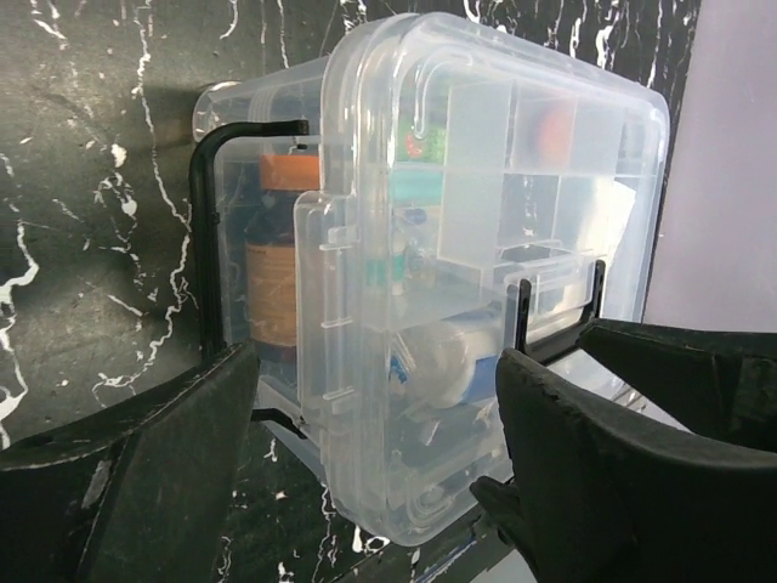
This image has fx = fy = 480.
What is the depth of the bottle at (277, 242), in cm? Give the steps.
Real span ≈ 9.8 cm
Edge pixels: (262, 359), (289, 154)
Span in pixels = sqrt((289 - 262)^2 + (359 - 154)^2) = 207 px
Depth = focal length * real span / span in pixels = 480 * 9.8 / 207 = 22.7 cm
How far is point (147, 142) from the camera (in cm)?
20.6
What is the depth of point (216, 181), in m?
0.222
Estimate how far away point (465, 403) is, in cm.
18.2
